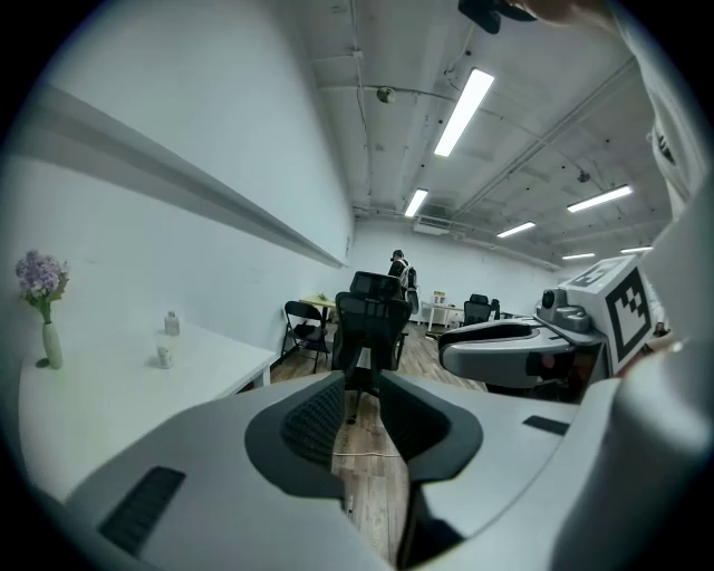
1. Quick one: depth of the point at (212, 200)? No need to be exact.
0.7 m
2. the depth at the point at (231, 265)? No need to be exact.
1.0 m
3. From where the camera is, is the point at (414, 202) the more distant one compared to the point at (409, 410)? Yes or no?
yes
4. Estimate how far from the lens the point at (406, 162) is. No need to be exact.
2.6 m
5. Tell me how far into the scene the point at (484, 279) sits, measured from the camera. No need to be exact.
4.4 m
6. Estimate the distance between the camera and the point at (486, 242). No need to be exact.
4.3 m
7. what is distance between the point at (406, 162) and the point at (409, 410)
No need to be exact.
3.5 m
